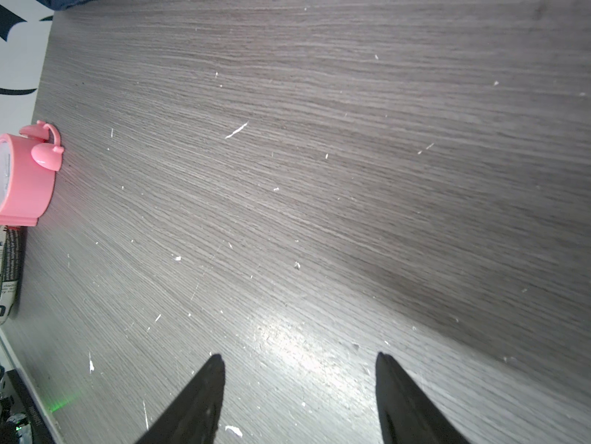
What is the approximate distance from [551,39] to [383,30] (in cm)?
8.2

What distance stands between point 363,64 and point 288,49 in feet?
0.203

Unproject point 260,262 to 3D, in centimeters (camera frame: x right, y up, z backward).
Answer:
(-2.6, -2.8, -18.3)

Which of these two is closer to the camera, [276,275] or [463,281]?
[463,281]

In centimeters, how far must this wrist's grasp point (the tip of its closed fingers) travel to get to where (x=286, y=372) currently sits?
8.6

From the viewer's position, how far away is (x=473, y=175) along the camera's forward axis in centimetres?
12.5

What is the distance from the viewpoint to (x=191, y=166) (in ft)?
0.736

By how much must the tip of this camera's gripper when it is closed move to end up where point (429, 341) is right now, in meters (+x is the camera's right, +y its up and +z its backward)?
(0.070, -0.008, -0.035)

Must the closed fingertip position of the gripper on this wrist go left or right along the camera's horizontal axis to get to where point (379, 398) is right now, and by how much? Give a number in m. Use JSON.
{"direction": "right", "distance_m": 0.029}

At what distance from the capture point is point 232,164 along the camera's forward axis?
20.2 cm

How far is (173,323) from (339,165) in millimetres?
190

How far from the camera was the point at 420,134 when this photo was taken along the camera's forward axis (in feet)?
0.452

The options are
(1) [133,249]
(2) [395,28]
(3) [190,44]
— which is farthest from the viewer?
(1) [133,249]

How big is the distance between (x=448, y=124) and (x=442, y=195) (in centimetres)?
3.6

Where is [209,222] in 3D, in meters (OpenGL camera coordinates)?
(-0.071, -0.001, -0.209)

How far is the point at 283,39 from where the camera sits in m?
0.186

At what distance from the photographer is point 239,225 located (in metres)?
0.194

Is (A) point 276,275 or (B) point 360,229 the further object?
(A) point 276,275

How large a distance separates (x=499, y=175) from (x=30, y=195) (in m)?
0.501

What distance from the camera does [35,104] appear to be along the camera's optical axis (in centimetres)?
40.3

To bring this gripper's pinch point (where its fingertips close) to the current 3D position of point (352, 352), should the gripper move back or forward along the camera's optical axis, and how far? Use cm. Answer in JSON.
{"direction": "forward", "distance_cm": 5.3}

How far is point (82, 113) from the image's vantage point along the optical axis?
327 millimetres

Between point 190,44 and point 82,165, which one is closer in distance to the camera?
point 190,44

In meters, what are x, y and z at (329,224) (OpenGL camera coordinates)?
(0.022, -0.002, -0.160)

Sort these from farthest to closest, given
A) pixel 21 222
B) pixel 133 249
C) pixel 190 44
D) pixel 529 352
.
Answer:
pixel 21 222 → pixel 133 249 → pixel 190 44 → pixel 529 352

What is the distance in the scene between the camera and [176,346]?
218 millimetres

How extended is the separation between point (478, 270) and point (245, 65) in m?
0.210
